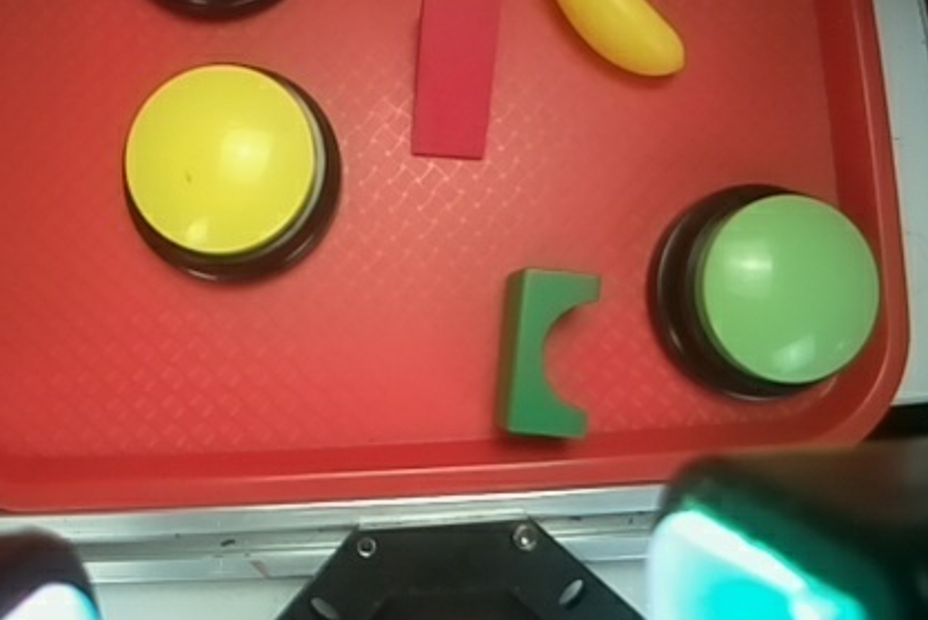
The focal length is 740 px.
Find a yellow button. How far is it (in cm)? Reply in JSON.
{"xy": [225, 156], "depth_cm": 26.0}
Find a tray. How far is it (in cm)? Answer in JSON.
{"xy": [72, 374], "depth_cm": 29.1}
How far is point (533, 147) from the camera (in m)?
0.30
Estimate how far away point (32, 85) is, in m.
0.30
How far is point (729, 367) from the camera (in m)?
0.27
